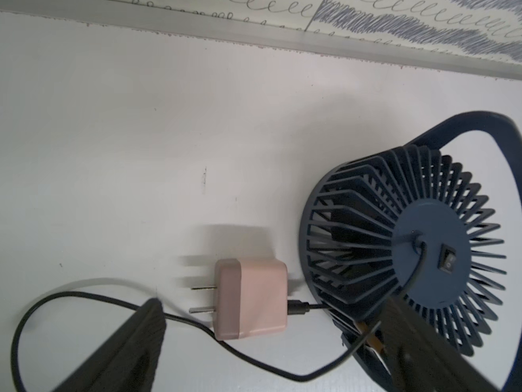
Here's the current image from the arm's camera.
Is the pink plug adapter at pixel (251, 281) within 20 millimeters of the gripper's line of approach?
Nope
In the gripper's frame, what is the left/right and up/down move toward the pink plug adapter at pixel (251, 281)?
14 millimeters to the left, 47 millimeters down
